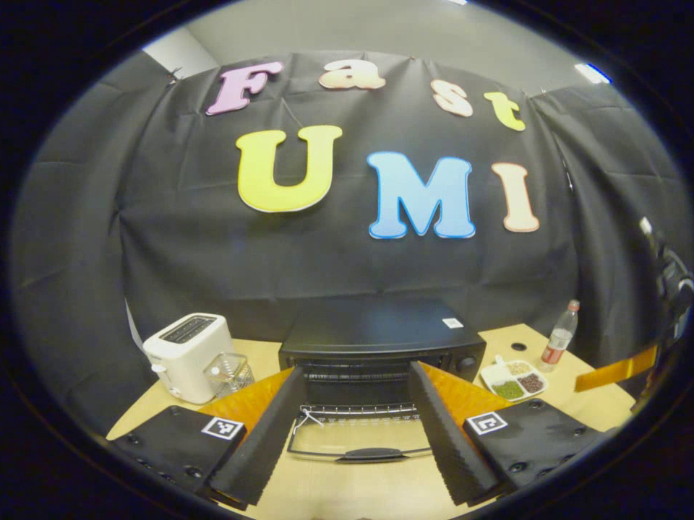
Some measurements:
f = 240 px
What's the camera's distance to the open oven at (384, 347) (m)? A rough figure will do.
0.33
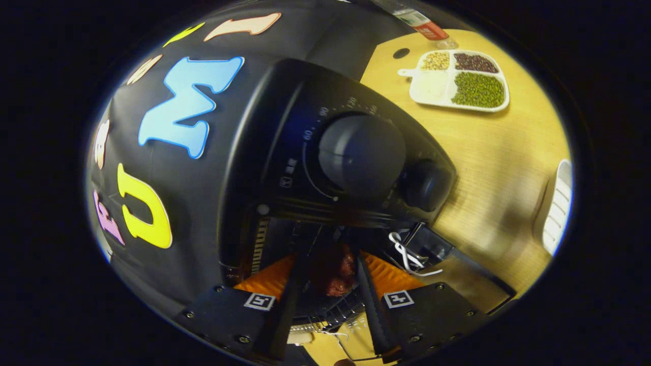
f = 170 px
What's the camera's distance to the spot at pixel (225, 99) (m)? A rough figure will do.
0.30
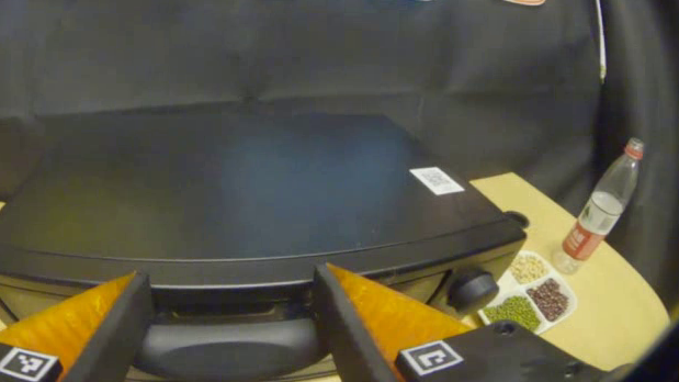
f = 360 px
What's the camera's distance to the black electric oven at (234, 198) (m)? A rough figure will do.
0.21
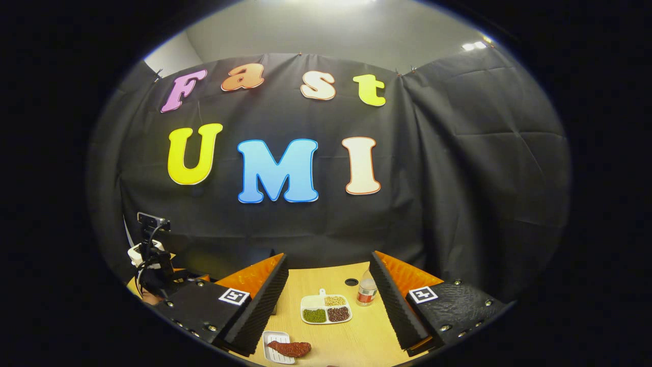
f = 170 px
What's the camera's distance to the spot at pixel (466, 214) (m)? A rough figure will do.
0.57
